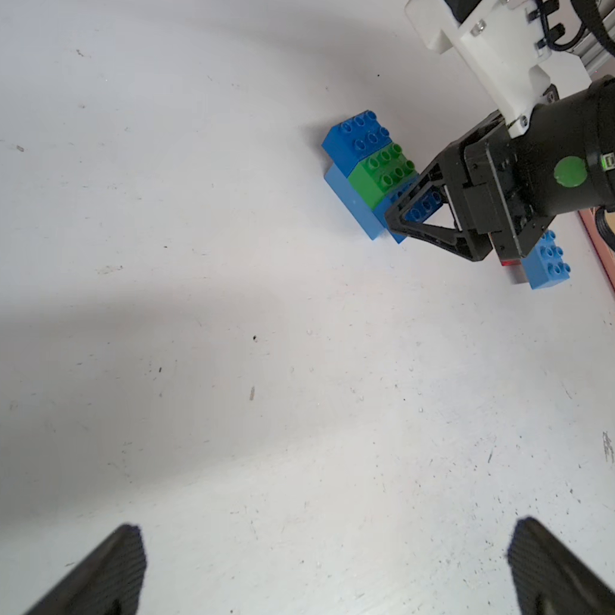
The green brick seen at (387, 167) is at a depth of 31 cm.
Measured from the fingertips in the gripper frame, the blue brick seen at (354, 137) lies 2 cm to the right, 6 cm up and 26 cm forward.
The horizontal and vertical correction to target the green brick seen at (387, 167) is 5 cm to the right and 4 cm up.
